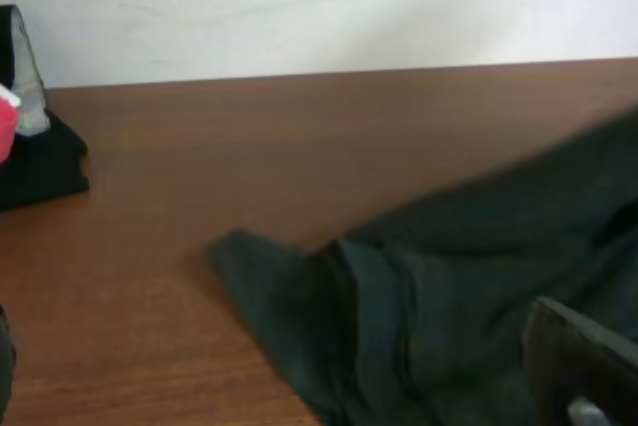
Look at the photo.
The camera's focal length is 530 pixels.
### In the approach direction, what's the distance between the fingertips and the dark cloth at (x=599, y=229)?
24.6 centimeters

### Give the lateral move that would center the gripper on the dark cloth at (x=599, y=229).
24.0 centimeters right

